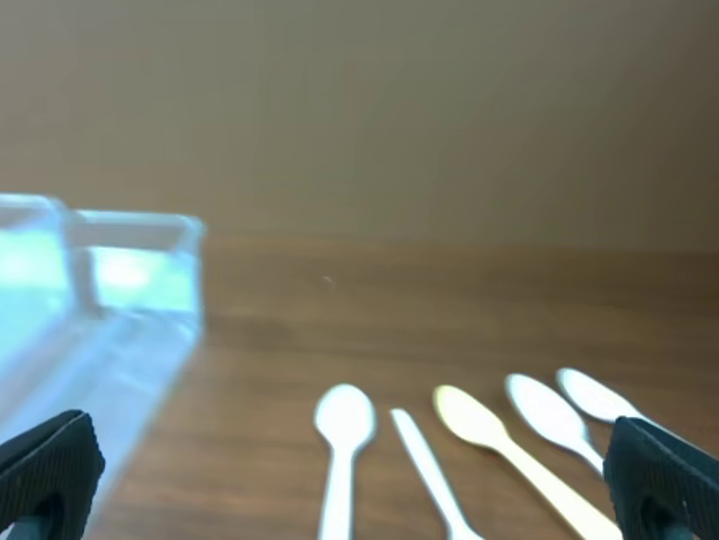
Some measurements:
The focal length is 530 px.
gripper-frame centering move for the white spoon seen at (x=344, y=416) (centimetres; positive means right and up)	(-0.6, -18.8)
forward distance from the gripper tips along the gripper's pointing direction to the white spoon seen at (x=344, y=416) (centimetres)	21.2
